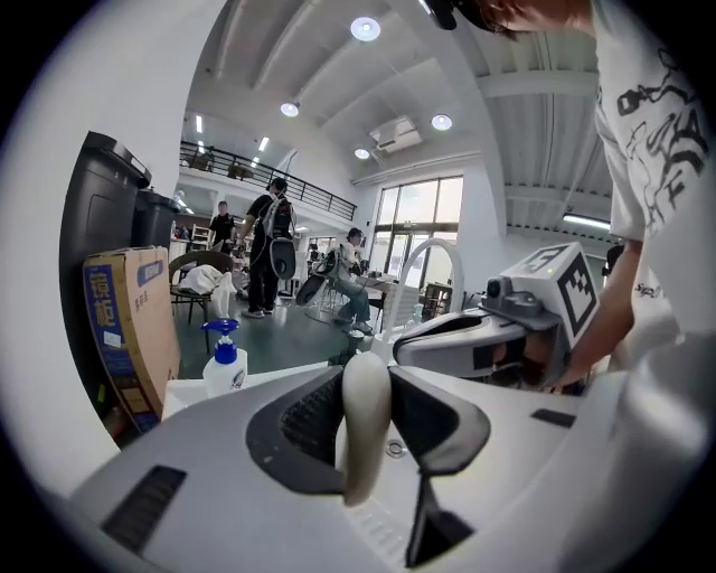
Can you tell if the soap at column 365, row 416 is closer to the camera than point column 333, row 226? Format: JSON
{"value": true}

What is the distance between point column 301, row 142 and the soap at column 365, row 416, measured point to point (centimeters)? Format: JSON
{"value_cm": 670.5}

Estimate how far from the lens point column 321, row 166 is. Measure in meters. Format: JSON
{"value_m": 5.170}

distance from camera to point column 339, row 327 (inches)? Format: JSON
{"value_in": 80.8}

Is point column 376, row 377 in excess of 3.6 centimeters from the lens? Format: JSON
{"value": true}

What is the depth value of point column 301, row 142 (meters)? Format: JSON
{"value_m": 4.393}

